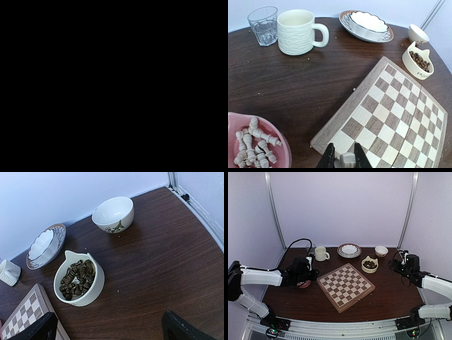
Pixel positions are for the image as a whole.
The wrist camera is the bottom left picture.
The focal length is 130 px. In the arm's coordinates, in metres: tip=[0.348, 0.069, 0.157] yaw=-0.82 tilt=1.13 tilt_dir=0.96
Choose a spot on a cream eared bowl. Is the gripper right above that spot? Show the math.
Cream eared bowl: at (94, 291)
Spot straight below the gripper: (143, 329)
Gap right in the image ~ -0.088 m
Gap up in the image ~ 0.083 m
Image right, in the arm's axes = (cos(yaw), sin(yaw)) = (cos(-0.82), sin(-0.82)) = (0.682, -0.731)
Image up, in the arm's axes = (-sin(yaw), cos(yaw)) = (0.731, 0.682)
Move = gap right * image right + gap up * image up = -0.088 * (0.682, -0.731) + 0.083 * (0.731, 0.682) = (0.001, 0.121) m
Target = tip + move = (0.348, 0.069) + (0.001, 0.121) = (0.349, 0.190) m
Length of the move = sqrt(0.001**2 + 0.121**2) = 0.121 m
Lined up (within 0.02 m)? 0.121 >= 0.02, so no
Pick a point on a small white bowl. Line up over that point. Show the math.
Small white bowl: at (113, 214)
Spot straight below the gripper: (143, 329)
Gap right in the image ~ -0.029 m
Gap up in the image ~ 0.303 m
Image right, in the arm's axes = (cos(yaw), sin(yaw)) = (cos(-0.82), sin(-0.82)) = (0.682, -0.731)
Image up, in the arm's axes = (-sin(yaw), cos(yaw)) = (0.731, 0.682)
Move = gap right * image right + gap up * image up = -0.029 * (0.682, -0.731) + 0.303 * (0.731, 0.682) = (0.202, 0.228) m
Target = tip + move = (0.348, 0.069) + (0.202, 0.228) = (0.550, 0.297) m
Length of the move = sqrt(0.202**2 + 0.228**2) = 0.305 m
Lined up before moving (within 0.02 m)? 0.305 >= 0.02, so no
